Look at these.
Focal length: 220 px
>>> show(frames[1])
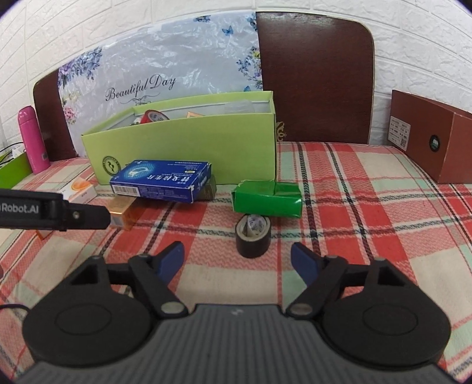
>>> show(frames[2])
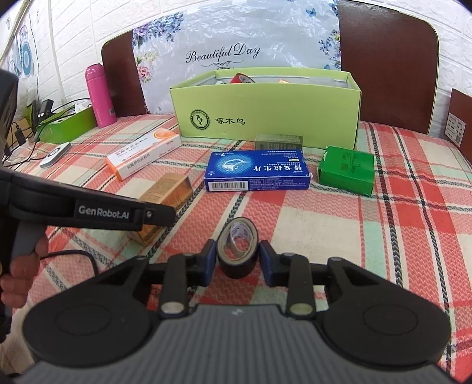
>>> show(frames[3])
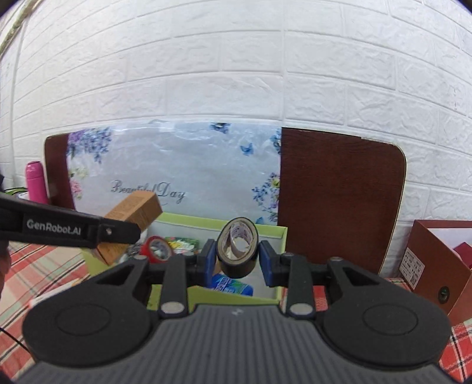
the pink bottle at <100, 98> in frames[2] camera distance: 50 cm
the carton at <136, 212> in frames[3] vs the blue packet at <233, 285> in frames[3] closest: the carton
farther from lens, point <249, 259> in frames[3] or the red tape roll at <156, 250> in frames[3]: the red tape roll at <156, 250> in frames[3]
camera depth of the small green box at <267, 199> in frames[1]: 19 cm
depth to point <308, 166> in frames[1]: 29 cm
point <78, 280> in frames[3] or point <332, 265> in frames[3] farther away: point <78, 280> in frames[3]
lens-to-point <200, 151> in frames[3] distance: 34 cm
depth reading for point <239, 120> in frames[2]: 30 cm
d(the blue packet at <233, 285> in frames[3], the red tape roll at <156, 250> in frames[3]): 12 cm
